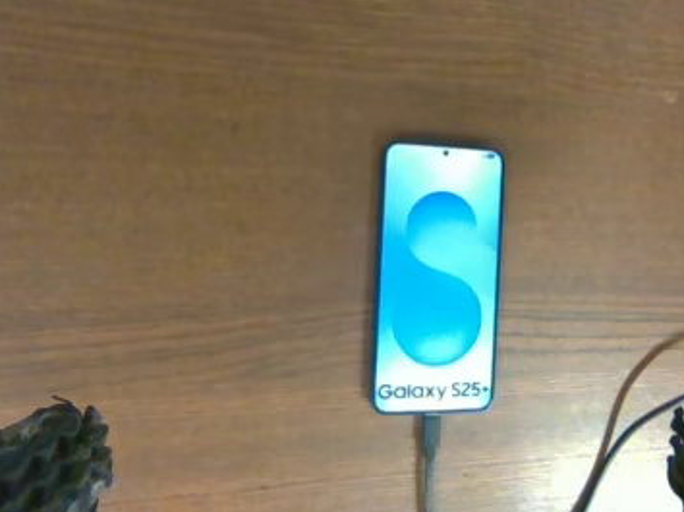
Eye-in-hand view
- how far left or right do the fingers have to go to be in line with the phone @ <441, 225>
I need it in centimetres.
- Maybe 2.4 cm to the right.
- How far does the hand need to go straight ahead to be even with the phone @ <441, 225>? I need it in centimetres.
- Around 26.1 cm forward.
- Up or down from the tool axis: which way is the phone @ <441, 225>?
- Shift down.
